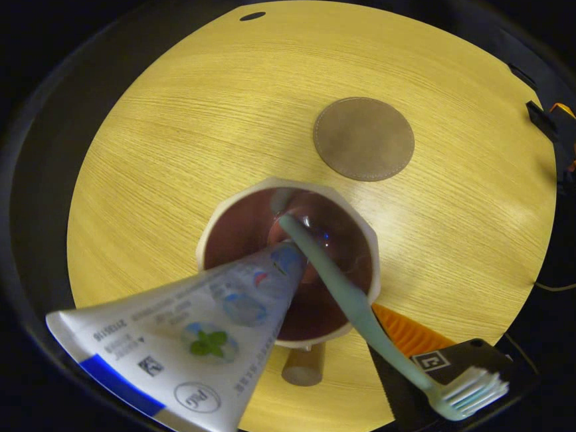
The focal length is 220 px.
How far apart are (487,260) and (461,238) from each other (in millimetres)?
60

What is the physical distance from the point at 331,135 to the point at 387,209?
10.3 cm

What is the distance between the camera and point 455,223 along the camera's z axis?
0.18 meters

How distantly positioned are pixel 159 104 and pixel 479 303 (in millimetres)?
575

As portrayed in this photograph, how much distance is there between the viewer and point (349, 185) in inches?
7.92

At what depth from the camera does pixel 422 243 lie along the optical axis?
0.619 feet

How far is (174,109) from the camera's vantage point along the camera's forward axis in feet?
0.78

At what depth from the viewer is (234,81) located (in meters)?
0.22

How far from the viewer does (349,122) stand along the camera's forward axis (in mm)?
194

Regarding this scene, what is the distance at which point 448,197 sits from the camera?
0.585ft

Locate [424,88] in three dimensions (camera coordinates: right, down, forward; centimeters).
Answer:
(15.4, -17.8, 17.0)

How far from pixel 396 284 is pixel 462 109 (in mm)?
258

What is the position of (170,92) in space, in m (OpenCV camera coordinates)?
(-0.193, -0.220, 0.239)

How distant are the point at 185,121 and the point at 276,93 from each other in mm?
128

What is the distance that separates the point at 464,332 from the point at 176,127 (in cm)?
52.0

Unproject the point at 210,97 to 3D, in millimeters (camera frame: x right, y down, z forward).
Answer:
(-108, -176, 226)

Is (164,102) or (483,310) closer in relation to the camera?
(483,310)

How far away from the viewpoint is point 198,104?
0.23 metres

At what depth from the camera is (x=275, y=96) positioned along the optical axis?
0.686 ft

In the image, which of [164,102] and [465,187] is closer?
[465,187]
